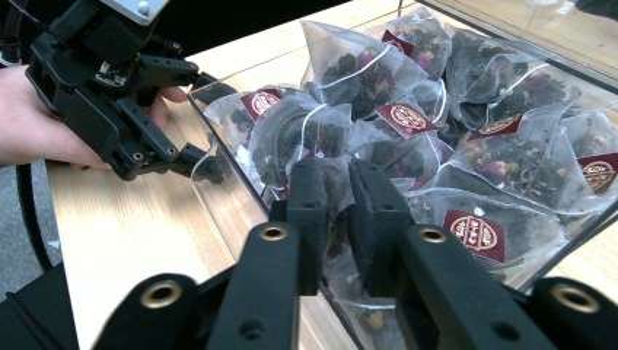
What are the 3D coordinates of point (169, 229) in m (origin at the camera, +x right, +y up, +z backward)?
(-0.095, -0.037, -0.217)

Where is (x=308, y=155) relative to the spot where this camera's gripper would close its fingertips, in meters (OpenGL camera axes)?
(-0.009, 0.017, -0.022)

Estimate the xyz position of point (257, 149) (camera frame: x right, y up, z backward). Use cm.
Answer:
(-2.1, 1.1, -13.4)

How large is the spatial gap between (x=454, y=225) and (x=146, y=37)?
0.608ft

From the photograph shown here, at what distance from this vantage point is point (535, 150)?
11.6 cm

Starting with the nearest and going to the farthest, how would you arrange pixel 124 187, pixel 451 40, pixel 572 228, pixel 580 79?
pixel 572 228, pixel 580 79, pixel 451 40, pixel 124 187

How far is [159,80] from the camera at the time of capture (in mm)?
233

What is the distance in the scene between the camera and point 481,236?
0.109 meters

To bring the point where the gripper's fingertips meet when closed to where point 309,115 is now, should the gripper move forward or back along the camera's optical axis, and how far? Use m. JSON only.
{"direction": "forward", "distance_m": 0.021}

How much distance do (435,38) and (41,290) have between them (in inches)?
13.26

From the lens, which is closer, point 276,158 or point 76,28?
point 276,158

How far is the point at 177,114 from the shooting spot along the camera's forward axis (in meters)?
0.288

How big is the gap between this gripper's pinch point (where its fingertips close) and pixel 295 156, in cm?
2.9

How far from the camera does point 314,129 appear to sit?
13.4cm

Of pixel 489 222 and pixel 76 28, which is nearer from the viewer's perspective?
pixel 489 222

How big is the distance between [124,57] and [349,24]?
0.922ft

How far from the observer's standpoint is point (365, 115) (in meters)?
0.139

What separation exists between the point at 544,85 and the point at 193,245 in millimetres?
213

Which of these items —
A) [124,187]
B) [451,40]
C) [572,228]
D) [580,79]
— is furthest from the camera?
[124,187]

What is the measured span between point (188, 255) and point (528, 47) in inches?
8.60

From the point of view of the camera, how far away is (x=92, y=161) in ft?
0.669

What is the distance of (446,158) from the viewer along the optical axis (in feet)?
0.432

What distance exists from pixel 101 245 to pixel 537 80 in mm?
268

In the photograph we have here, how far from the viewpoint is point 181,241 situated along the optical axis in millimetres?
211

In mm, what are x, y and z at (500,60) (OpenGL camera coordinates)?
(90, 54, -147)

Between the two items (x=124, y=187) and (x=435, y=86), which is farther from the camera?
(x=124, y=187)

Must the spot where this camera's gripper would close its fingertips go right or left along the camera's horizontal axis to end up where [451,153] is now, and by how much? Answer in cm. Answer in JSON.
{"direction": "right", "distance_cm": 5.1}
